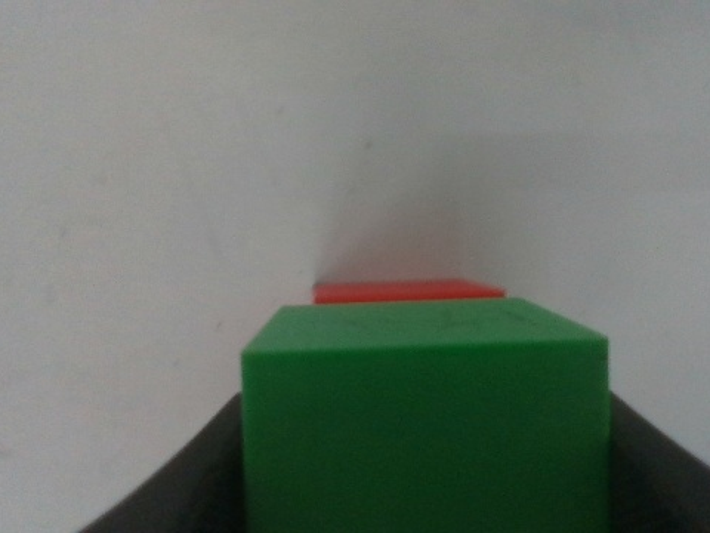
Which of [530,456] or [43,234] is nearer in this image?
[530,456]

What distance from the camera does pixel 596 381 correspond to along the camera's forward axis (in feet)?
0.34

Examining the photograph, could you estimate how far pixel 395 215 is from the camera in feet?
0.73

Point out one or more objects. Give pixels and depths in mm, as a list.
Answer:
- green cube [426,376]: 98 mm

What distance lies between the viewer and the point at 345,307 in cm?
19.4

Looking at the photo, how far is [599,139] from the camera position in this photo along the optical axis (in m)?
0.23

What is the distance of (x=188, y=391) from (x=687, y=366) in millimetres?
169

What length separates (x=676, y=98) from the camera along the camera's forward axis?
0.756ft

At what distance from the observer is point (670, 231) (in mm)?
228

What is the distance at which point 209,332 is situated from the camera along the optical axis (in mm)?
215

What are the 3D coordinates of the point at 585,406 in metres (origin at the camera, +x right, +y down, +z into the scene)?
(0.035, 0.021, 0.101)

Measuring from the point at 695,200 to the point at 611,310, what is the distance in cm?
4.9

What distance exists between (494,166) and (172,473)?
0.545ft

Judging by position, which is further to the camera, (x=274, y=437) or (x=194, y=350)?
(x=194, y=350)

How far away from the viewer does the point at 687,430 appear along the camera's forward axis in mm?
229

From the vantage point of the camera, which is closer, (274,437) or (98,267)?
(274,437)

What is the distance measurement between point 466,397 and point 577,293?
5.65 inches

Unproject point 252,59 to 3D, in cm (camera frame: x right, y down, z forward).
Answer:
(-3.2, -6.5, 21.5)
